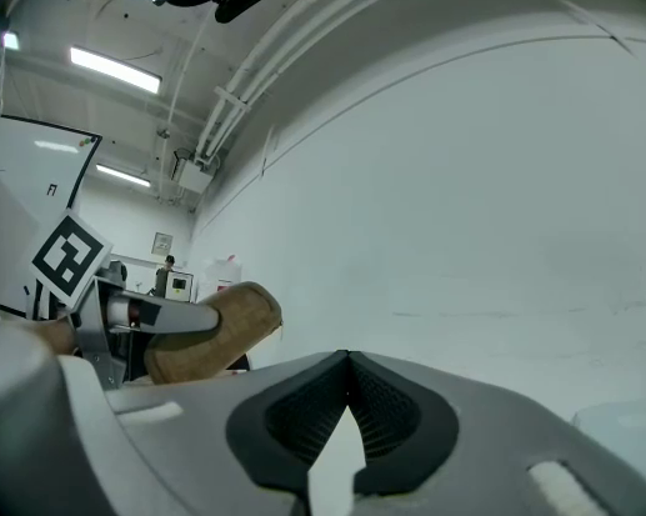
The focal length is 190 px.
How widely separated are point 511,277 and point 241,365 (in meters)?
1.342

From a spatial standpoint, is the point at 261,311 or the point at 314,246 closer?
the point at 261,311

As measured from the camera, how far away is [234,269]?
138.7 cm

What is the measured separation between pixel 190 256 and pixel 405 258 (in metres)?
4.487

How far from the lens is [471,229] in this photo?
0.409 metres

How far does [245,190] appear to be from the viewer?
1765 mm

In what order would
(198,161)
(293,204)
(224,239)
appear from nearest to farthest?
(293,204) → (224,239) → (198,161)

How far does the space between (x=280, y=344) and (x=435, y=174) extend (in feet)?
3.192

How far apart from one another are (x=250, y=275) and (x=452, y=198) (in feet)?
3.998

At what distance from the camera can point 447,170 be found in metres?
0.480

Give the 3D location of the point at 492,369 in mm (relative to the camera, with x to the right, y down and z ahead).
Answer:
(396, 268, 301)

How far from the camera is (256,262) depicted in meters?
1.232

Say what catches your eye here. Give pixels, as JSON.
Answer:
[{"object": "case", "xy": [223, 322]}]

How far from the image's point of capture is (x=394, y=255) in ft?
1.849

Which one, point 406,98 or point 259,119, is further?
point 259,119

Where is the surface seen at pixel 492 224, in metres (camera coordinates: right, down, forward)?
(0.434, -0.091, 0.370)

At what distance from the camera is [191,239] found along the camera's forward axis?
4.221m

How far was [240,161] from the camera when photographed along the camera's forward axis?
2.197 meters
